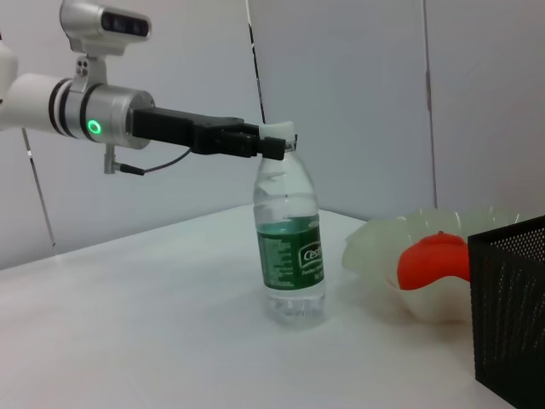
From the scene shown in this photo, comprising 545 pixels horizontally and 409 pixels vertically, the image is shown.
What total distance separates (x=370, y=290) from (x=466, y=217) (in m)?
0.145

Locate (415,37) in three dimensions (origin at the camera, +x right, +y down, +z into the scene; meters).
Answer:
(0.165, -0.201, 0.621)

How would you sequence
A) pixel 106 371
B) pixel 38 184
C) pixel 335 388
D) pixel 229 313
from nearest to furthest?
pixel 335 388 < pixel 106 371 < pixel 229 313 < pixel 38 184

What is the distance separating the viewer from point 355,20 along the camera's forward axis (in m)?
0.703

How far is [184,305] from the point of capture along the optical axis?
580mm

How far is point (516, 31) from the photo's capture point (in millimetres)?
509

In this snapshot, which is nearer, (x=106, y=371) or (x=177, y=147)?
(x=106, y=371)

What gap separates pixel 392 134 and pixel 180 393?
0.443m

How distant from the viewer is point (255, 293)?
0.585 m

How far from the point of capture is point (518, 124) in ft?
1.750

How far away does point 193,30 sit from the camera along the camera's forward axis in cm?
88.3

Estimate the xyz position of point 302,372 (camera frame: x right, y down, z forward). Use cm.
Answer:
(2.0, 13.5, 41.9)

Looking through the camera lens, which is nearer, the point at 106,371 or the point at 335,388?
the point at 335,388

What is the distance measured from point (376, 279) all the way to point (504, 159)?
0.654 feet

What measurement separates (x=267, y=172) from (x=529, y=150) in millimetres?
271

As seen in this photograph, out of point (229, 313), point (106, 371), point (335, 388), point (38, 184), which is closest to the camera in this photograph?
point (335, 388)

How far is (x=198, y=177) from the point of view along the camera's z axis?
944 mm

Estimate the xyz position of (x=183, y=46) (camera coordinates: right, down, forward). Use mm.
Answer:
(-161, -271, 881)

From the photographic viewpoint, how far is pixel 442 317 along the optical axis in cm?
44.9

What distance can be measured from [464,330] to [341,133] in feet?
1.352

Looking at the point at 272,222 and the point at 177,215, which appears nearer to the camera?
the point at 272,222

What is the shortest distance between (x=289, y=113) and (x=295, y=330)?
1.646 feet

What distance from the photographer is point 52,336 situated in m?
0.549
